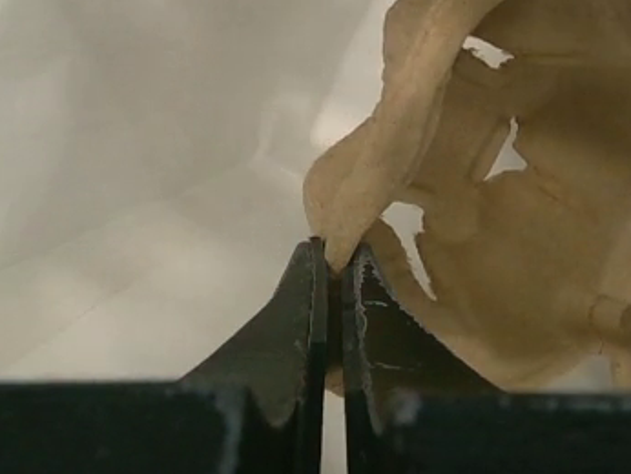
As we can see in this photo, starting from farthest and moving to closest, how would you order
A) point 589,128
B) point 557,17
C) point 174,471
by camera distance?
1. point 589,128
2. point 557,17
3. point 174,471

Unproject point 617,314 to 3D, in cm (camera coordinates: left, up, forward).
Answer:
(-8.0, -2.0, 18.7)

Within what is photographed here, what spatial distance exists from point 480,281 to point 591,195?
0.119 feet

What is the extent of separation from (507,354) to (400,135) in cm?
7.6

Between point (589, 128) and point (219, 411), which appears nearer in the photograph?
point (219, 411)

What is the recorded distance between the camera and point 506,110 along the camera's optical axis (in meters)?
0.180

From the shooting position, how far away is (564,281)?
18.6 centimetres

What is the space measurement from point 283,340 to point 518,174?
11.6 centimetres

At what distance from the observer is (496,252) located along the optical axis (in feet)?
0.622

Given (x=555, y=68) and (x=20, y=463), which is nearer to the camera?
(x=20, y=463)

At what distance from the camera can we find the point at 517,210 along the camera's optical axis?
190 mm

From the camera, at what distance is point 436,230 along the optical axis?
0.618 ft

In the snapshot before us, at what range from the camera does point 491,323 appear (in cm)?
18.1

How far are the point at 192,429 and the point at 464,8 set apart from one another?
10.3cm

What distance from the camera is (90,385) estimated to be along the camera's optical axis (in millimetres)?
36

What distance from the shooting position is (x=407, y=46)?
12.8 centimetres

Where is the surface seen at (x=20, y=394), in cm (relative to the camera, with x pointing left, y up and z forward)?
(1.4, -0.8, 3.6)

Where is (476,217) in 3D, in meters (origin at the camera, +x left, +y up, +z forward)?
(-0.043, 0.005, 0.190)

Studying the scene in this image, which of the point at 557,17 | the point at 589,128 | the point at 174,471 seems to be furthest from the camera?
the point at 589,128

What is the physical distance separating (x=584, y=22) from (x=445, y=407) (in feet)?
0.445

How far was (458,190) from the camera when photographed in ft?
0.615
